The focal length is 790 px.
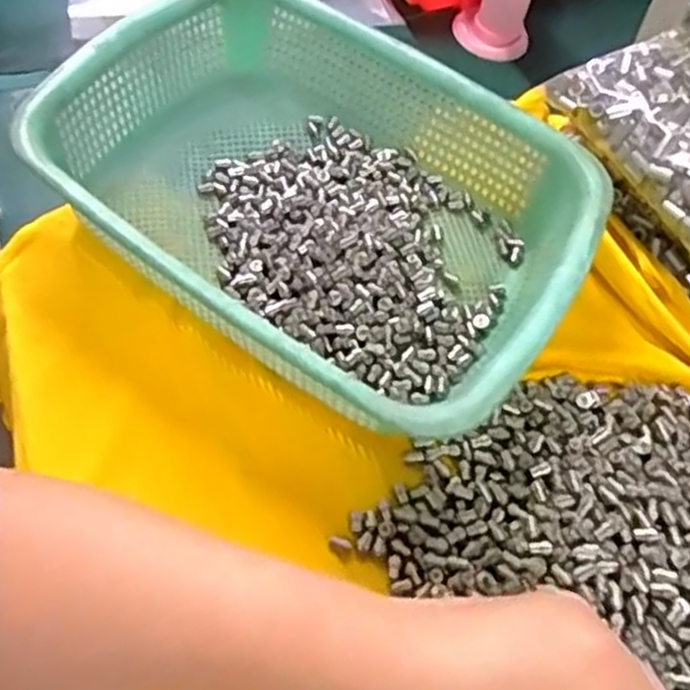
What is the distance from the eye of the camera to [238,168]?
0.488 m

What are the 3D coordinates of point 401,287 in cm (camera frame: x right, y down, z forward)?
(3.1, -3.4, 44.4)

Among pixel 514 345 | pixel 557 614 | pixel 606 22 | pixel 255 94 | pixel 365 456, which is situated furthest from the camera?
pixel 606 22

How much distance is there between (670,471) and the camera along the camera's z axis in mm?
418

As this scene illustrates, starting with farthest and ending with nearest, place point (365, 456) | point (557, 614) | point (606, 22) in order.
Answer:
point (606, 22) > point (365, 456) > point (557, 614)

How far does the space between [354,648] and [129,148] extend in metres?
0.325

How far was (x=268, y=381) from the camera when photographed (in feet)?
1.415

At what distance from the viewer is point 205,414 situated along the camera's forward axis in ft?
1.378

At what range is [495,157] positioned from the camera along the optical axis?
1.589 ft

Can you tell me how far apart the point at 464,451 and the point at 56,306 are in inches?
9.24

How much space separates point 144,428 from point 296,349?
10.5 centimetres

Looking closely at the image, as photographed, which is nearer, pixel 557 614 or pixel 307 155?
pixel 557 614

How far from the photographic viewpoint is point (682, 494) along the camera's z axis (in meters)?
0.410

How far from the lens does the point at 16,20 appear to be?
56.8 centimetres

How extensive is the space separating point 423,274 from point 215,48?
21.3cm

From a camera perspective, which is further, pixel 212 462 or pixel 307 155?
pixel 307 155

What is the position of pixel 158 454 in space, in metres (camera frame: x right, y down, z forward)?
(-0.094, 0.052, 0.411)

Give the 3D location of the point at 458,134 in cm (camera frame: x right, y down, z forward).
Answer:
(7.2, -13.5, 48.9)

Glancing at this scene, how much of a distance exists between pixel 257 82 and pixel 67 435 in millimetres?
259

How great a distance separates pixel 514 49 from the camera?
60.1 cm

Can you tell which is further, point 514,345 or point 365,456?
point 365,456

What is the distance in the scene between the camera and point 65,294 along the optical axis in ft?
1.454

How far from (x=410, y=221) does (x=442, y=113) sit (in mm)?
76
